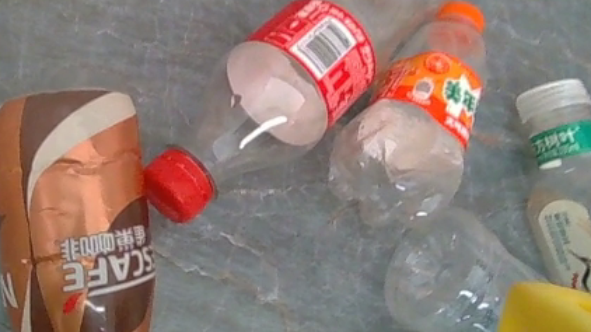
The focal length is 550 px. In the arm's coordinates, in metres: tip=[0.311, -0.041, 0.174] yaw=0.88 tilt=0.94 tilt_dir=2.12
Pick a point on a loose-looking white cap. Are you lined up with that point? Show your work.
Loose-looking white cap: pixel (559, 94)
Going straight down, the gripper lands at: (98, 327)
Error right in the picture ~ 0.276 m
Error up in the picture ~ 0.135 m
Picture right, in the arm's axes = (cos(yaw), sin(yaw)) = (cos(0.88), sin(0.88)) = (0.637, 0.771)
Picture up, in the arm's axes = (-sin(yaw), cos(yaw)) = (-0.771, 0.637)
Move = error right * picture right + error up * picture up = 0.276 * (0.637, 0.771) + 0.135 * (-0.771, 0.637) = (0.072, 0.299) m
Target = tip + move = (0.311, -0.041) + (0.072, 0.299) = (0.383, 0.258) m
Length of the move = sqrt(0.072**2 + 0.299**2) = 0.308 m
Lined up (within 0.02 m)? 0.308 >= 0.02, so no
